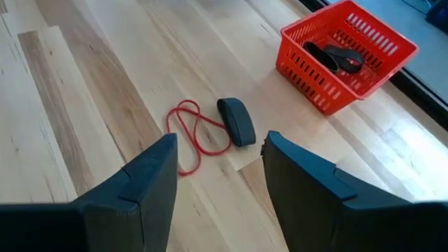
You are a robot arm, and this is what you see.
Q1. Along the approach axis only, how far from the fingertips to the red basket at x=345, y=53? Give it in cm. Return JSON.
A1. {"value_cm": 26.6}

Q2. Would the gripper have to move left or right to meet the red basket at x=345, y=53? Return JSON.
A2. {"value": "right"}

